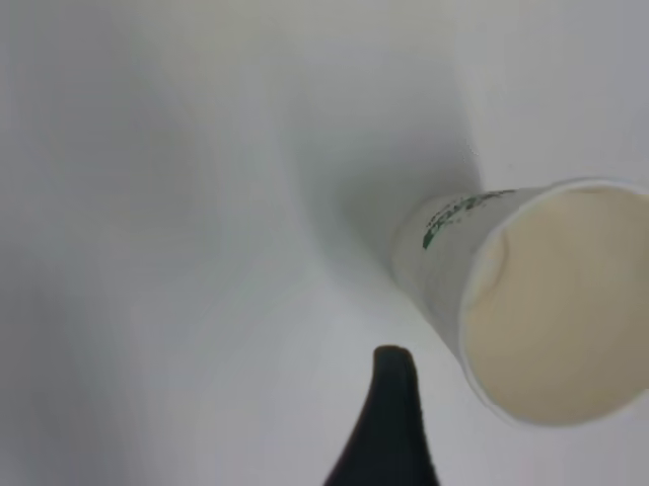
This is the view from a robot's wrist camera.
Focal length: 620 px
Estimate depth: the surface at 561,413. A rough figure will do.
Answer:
Its depth is about 22 centimeters.
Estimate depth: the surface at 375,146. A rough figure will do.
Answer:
Its depth is about 31 centimeters.
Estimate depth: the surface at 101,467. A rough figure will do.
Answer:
Its depth is about 31 centimeters.
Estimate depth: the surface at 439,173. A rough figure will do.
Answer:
Its depth is about 32 centimeters.
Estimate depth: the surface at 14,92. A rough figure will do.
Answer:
Its depth is about 27 centimeters.
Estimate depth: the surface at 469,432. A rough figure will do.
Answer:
Its depth is about 35 centimeters.
